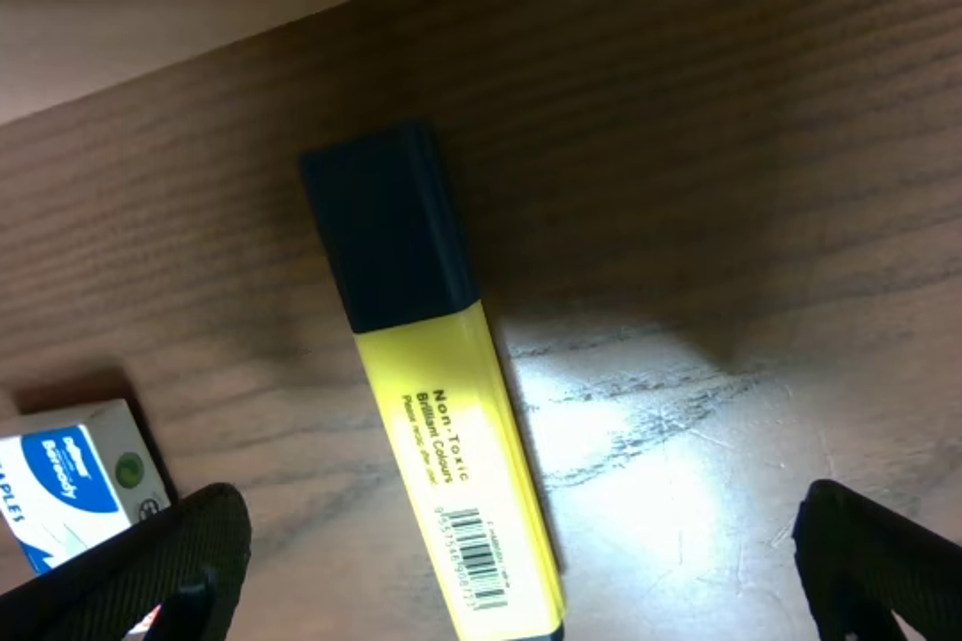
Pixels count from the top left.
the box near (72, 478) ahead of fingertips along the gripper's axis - 2.1 centimeters
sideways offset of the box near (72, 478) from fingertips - left: 9.2 centimeters
